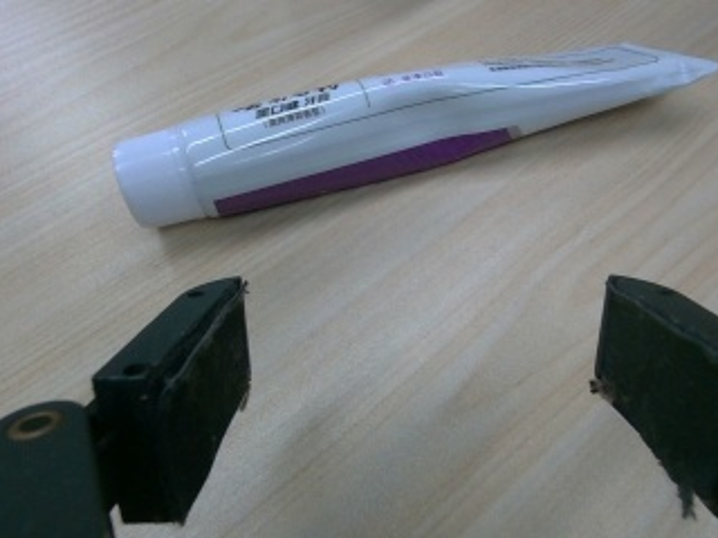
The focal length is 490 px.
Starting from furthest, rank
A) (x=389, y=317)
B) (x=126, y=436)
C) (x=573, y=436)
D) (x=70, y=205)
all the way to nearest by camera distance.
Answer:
(x=70, y=205) → (x=389, y=317) → (x=573, y=436) → (x=126, y=436)

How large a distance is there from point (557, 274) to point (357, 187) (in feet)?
0.232

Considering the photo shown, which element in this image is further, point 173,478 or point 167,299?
point 167,299

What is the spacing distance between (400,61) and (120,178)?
0.394ft

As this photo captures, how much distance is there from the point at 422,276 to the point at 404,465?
5.4cm

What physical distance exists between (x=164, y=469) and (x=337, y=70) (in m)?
0.172

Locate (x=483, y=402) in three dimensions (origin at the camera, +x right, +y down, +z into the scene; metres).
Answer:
(0.033, 0.035, 0.127)

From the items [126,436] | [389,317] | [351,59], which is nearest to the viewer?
[126,436]

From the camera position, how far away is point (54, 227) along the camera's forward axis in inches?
6.45

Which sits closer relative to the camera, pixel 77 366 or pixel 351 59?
pixel 77 366

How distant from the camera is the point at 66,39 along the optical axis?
21.9cm

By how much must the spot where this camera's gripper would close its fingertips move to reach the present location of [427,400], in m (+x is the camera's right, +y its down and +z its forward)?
(0.002, 0.027, 0.015)

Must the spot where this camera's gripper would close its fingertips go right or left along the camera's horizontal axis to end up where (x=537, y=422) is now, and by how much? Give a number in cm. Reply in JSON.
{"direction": "right", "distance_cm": 3.0}

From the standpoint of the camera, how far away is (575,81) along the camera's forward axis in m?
0.157

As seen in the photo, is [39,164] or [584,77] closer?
[584,77]

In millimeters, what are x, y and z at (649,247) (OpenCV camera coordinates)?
(92, -7, 148)

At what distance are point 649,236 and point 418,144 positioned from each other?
0.262 feet

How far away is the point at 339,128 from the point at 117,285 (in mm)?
82

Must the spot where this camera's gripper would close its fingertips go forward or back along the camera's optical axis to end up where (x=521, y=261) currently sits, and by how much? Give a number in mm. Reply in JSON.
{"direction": "forward", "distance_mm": 35}

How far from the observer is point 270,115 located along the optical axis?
14.4 cm

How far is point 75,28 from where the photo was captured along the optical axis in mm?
223

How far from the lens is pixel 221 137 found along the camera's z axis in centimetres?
14.2

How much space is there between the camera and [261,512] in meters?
0.116

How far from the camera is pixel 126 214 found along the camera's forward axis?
16.5 cm

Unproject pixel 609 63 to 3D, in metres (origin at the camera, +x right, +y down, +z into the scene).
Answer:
(0.088, -0.072, 0.165)

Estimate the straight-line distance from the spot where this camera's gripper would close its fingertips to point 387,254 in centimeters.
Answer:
4.2

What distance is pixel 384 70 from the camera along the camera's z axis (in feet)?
0.651
